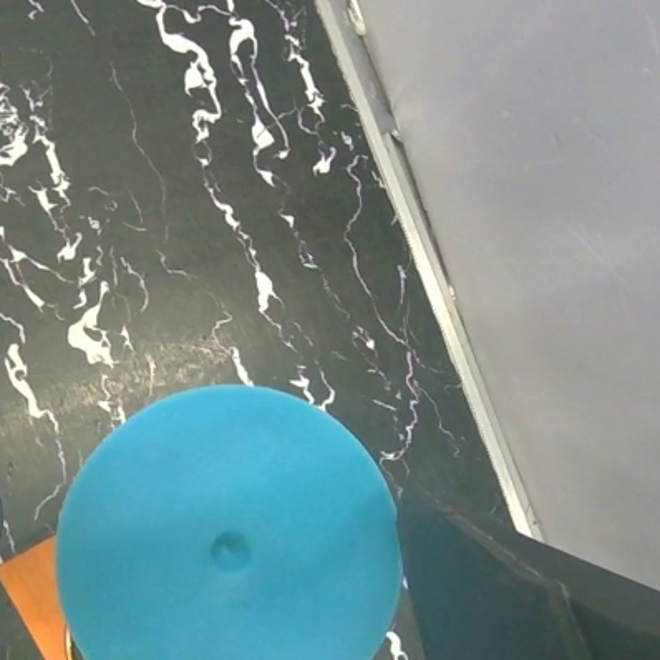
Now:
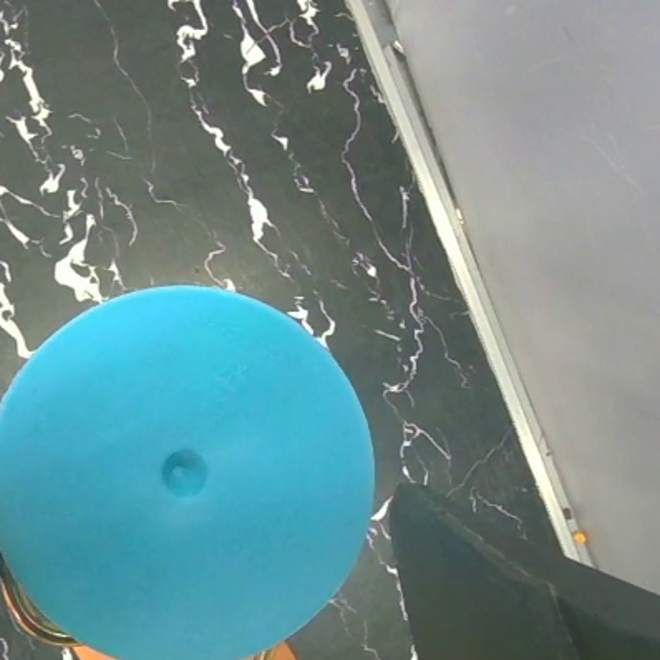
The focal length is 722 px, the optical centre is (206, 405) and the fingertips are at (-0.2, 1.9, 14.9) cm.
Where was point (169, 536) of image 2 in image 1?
[216, 609]
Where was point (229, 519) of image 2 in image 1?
[270, 595]
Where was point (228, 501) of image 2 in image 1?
[269, 578]
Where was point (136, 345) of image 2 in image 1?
[190, 436]
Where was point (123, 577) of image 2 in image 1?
[173, 645]
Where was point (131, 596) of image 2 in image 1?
out of view
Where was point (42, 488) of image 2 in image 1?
[103, 560]
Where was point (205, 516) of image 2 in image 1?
[248, 591]
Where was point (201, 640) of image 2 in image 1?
out of view
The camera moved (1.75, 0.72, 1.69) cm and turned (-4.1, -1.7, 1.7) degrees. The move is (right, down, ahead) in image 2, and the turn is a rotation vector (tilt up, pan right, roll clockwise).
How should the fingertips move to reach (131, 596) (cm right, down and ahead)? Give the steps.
In image 1: out of view, so can't triangulate
Depth by eye ≈ 13.6 cm
Right of the camera = (x - centre x) × depth / focal length = (131 - 206) × 13.6 / 722 = -1.4 cm
Down from the camera = (y - centre y) × depth / focal length = (596 - 405) × 13.6 / 722 = 3.6 cm
From the fingertips = (right, down, depth) - fingertips = (-1.4, 3.6, 13.6) - (-0.2, 1.9, 14.9) = (-1.2, 1.7, -1.3) cm
Between the fingers? yes
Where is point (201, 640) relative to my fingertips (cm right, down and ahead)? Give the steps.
In image 1: out of view, so can't triangulate
Depth by eye ≈ 13.7 cm
Right of the camera = (x - centre x) × depth / focal length = (201 - 206) × 13.7 / 722 = -0.1 cm
Down from the camera = (y - centre y) × depth / focal length = (640 - 405) × 13.7 / 722 = 4.5 cm
From the fingertips = (right, down, depth) - fingertips = (-0.1, 4.5, 13.7) - (-0.2, 1.9, 14.9) = (0.1, 2.6, -1.2) cm
Between the fingers? maybe
